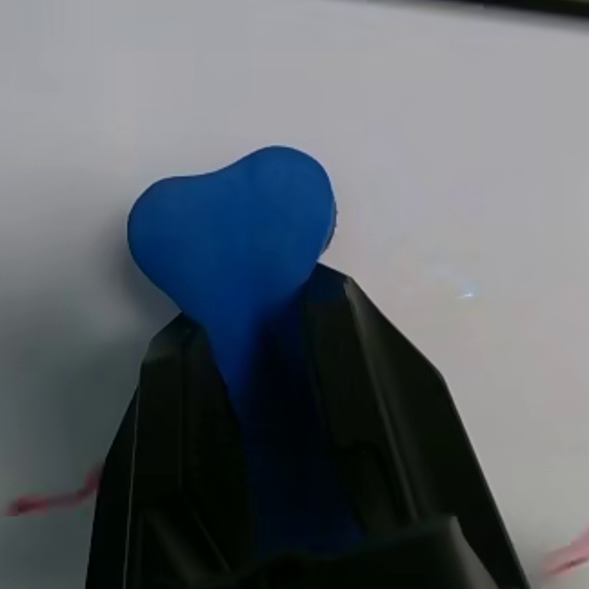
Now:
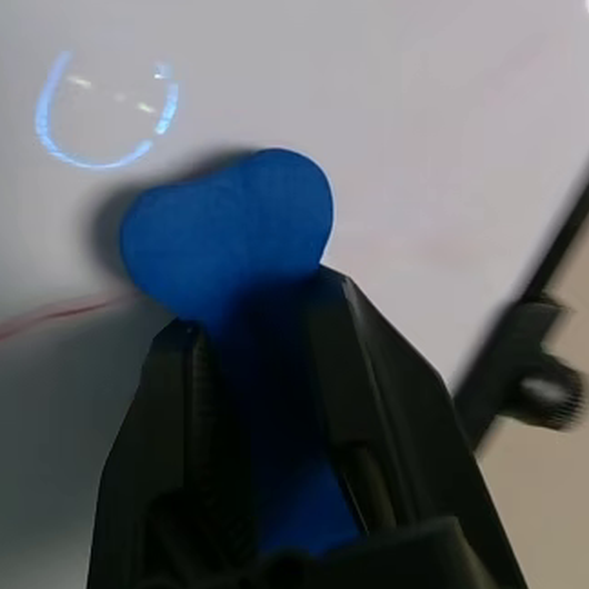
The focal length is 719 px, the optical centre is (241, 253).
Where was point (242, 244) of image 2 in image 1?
moved
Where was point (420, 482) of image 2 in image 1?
on the gripper
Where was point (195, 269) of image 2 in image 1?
moved
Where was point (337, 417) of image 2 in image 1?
on the gripper
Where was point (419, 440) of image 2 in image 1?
on the gripper
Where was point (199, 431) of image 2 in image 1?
on the gripper
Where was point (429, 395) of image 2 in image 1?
on the gripper
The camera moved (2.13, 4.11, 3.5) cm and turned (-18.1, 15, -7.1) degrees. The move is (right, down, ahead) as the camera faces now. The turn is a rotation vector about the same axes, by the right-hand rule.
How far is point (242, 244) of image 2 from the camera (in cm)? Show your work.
Match in image 1: it moved, so can't triangulate
Depth by eye ≈ 12.5 cm
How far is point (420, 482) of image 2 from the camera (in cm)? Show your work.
Match in image 1: it moves with the camera, so can't triangulate
Depth by eye ≈ 8.3 cm
